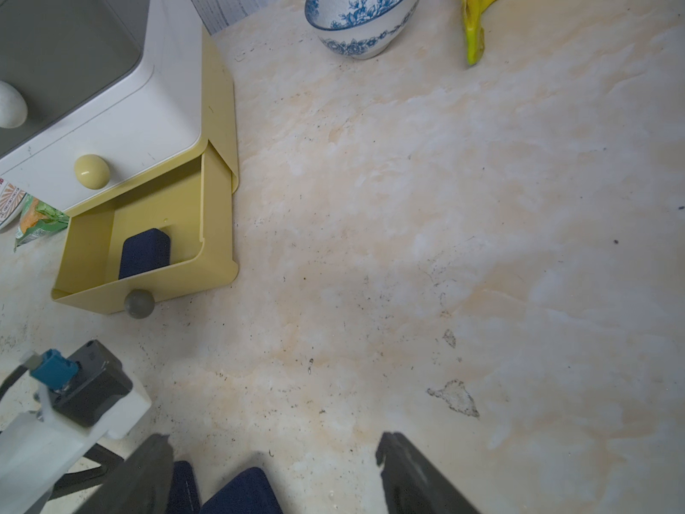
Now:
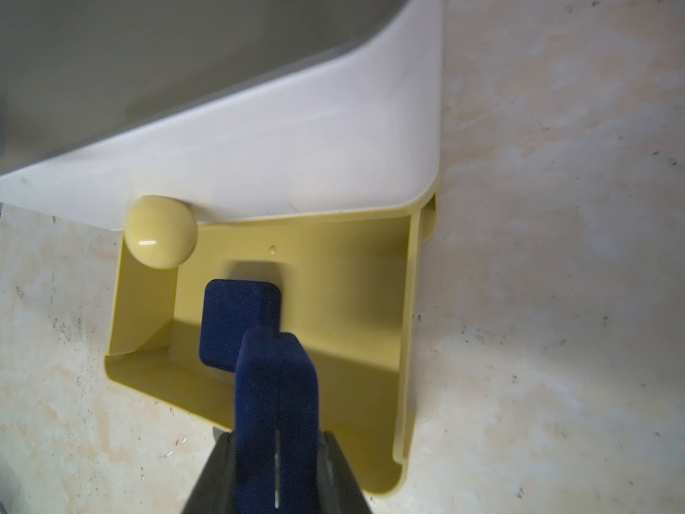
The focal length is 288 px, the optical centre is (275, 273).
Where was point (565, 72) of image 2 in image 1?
[275, 117]
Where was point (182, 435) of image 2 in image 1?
hidden
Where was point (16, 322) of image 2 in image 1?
out of view
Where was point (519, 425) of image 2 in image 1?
[278, 246]
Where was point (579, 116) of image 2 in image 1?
[281, 129]
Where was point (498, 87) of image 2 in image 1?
[255, 126]
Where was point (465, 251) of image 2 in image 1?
[251, 187]
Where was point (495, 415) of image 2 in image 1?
[269, 247]
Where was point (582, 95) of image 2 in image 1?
[281, 122]
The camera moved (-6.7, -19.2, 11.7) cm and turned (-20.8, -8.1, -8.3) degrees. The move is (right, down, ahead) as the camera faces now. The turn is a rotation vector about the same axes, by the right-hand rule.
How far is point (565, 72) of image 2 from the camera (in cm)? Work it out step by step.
Match in image 1: (275, 117)
Lens distortion: small, but non-square pixels can throw off triangulation
Depth ~ 14.4 cm
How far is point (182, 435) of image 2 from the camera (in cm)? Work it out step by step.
Match in image 1: hidden, so can't triangulate
Depth ~ 24.7 cm
